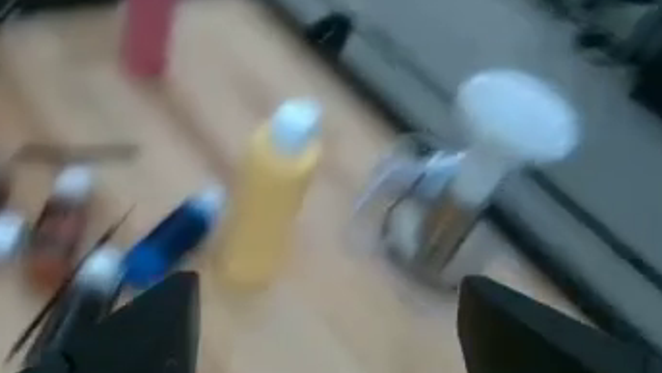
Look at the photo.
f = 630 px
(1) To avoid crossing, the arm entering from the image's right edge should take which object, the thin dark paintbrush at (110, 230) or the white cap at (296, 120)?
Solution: the white cap
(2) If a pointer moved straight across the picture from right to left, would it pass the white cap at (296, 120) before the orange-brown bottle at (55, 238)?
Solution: yes
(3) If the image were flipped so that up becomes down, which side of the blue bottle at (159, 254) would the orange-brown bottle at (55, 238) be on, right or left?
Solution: left
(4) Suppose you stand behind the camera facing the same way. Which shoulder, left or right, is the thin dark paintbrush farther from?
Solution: right
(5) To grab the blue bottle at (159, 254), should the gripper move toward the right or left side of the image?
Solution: left
